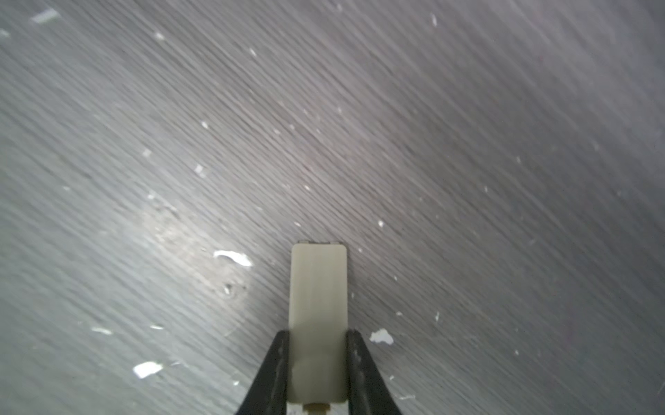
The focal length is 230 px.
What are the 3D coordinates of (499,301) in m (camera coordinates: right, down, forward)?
(0.086, 0.041, 0.111)

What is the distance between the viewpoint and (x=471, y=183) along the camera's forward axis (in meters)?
0.105

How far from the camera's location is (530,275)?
4.35 inches

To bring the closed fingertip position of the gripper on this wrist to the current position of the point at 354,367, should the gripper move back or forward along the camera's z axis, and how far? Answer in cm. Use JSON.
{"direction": "back", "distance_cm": 2.2}

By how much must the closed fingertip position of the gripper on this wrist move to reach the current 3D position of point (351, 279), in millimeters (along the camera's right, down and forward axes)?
(16, -21, 10)

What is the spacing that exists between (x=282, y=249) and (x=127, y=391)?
90 mm

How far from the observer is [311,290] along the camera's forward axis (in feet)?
0.305

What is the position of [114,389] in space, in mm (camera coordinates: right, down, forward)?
(-89, 74, 103)

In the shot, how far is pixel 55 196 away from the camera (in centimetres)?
9.5

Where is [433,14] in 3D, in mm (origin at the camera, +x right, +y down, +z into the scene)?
(49, -78, 98)

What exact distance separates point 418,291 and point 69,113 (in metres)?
0.162

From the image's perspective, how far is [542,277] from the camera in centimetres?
11.1

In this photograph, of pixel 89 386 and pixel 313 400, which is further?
pixel 89 386

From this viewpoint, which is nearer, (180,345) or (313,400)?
(313,400)

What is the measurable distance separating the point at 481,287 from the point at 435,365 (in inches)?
1.62

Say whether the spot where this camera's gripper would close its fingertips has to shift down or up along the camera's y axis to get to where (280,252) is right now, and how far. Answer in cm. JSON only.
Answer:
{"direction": "up", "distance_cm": 3.3}

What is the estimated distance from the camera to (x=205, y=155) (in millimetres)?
97

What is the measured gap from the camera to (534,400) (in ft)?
0.381

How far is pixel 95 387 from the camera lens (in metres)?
0.102

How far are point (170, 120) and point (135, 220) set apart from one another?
42 mm

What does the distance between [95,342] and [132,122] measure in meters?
0.090

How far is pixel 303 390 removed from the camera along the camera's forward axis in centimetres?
8.0

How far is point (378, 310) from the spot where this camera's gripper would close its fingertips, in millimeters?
32

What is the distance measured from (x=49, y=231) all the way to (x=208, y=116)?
7.9cm
